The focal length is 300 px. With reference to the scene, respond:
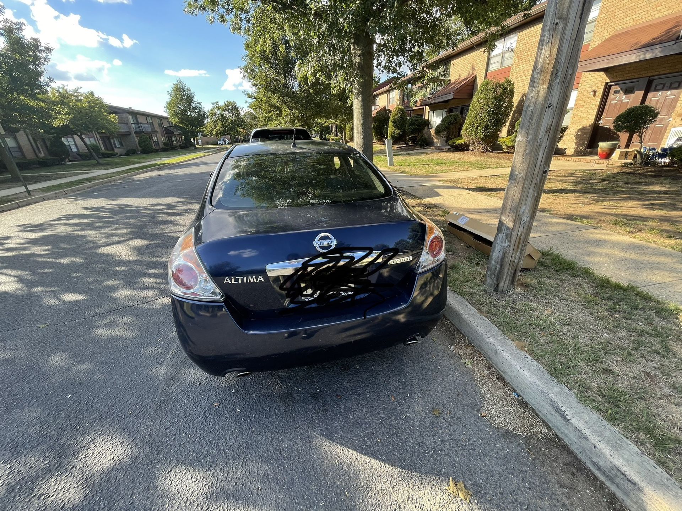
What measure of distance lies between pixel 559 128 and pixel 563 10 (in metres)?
0.78

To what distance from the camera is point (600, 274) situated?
3068 mm

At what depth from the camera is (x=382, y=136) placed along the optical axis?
2577 centimetres

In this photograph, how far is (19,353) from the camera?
2.43 metres

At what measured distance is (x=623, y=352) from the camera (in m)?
2.07

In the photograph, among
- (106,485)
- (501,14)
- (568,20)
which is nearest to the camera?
(106,485)

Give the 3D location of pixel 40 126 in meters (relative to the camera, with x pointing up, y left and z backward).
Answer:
(6.89, 16.01, -15.81)

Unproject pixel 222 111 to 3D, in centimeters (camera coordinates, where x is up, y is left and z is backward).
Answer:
(2634, 2167, -5431)

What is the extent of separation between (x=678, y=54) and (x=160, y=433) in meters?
13.8

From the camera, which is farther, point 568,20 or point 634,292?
point 634,292

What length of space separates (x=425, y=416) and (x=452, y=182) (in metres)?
7.58

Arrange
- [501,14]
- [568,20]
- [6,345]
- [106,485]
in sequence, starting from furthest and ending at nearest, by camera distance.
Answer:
1. [501,14]
2. [6,345]
3. [568,20]
4. [106,485]

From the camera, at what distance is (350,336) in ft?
5.69

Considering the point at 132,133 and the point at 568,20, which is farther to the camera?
the point at 132,133

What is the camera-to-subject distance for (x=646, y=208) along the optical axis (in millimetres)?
5141

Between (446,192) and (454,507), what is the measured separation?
6411mm

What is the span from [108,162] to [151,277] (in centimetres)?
2718

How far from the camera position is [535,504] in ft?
4.57

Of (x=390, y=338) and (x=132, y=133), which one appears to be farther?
(x=132, y=133)

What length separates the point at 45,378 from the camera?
2176mm

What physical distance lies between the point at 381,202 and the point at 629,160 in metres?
11.6

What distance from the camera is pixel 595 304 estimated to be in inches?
103

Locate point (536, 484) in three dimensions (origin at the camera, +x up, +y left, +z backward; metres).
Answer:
(-1.13, -0.97, -1.47)
